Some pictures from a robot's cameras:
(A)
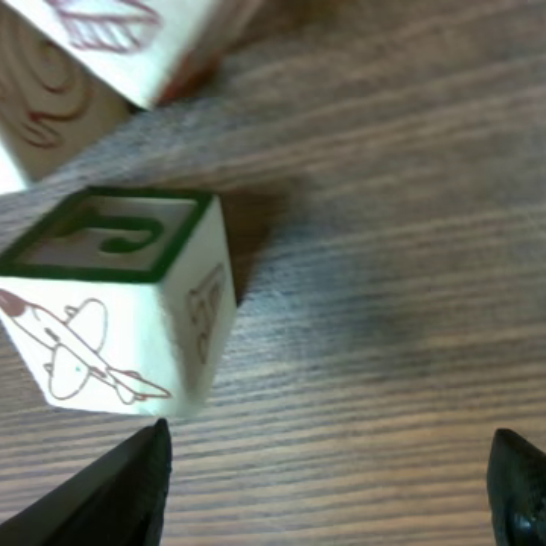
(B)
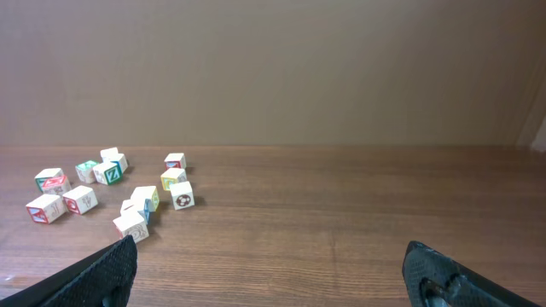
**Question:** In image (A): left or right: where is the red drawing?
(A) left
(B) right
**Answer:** (A)

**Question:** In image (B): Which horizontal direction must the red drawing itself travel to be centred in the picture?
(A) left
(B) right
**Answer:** (B)

